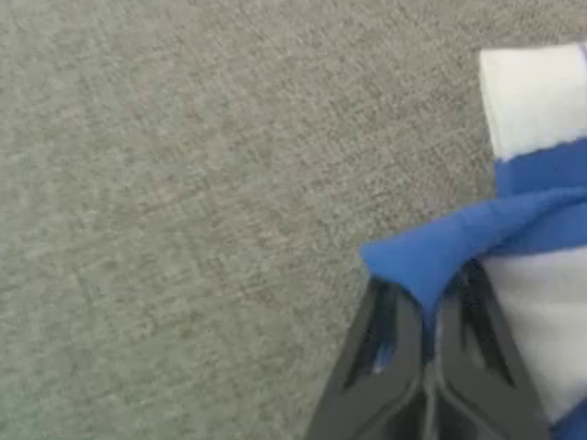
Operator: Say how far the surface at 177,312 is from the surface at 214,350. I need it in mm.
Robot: From the surface at 177,312 to the surface at 214,350 it is 9 millimeters.
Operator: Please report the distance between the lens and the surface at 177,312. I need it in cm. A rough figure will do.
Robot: The camera sees the surface at 177,312 at a depth of 11 centimeters.
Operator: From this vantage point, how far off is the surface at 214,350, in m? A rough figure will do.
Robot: The distance between the lens and the surface at 214,350 is 0.11 meters.
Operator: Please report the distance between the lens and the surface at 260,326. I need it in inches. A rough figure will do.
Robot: Measured from the camera, the surface at 260,326 is 4 inches away.
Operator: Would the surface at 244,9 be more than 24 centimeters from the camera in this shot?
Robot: No.
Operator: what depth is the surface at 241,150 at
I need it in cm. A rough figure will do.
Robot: The surface at 241,150 lies at roughly 13 centimeters from the camera.
